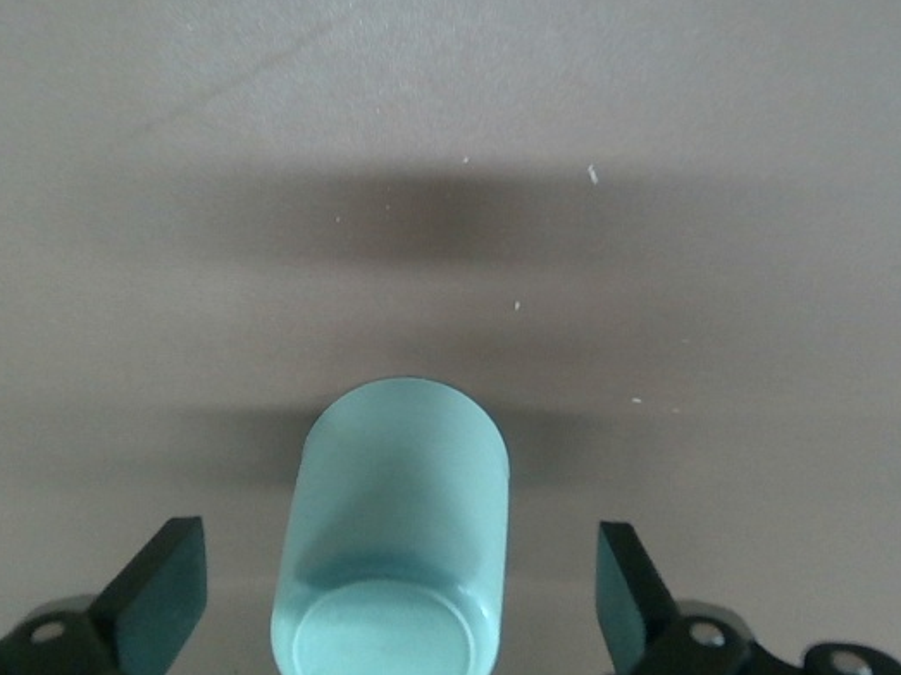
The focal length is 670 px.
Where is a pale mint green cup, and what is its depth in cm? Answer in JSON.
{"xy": [391, 567], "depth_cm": 15.1}
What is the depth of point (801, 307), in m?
0.222
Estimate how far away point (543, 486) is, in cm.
23.9
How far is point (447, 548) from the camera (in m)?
0.162
